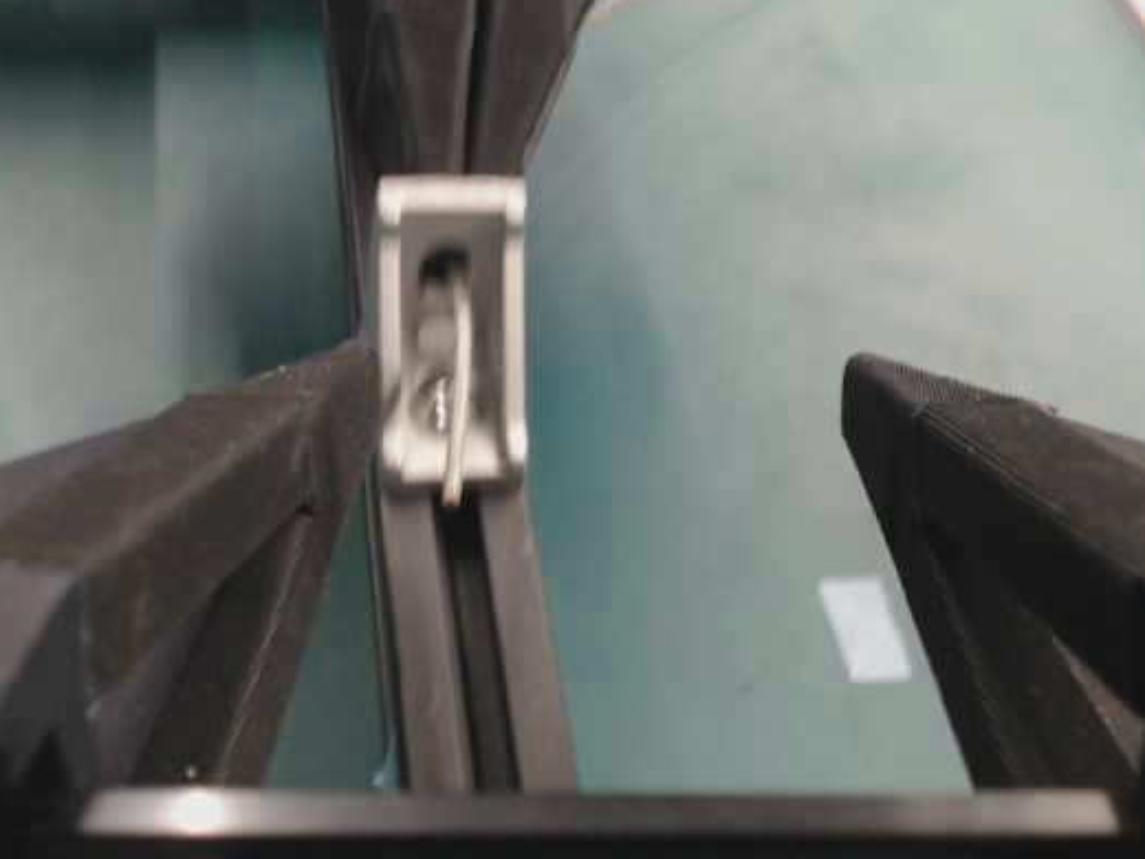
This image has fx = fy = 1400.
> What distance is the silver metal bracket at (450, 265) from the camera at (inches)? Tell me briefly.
The silver metal bracket at (450, 265) has a depth from the camera of 7.3 inches.
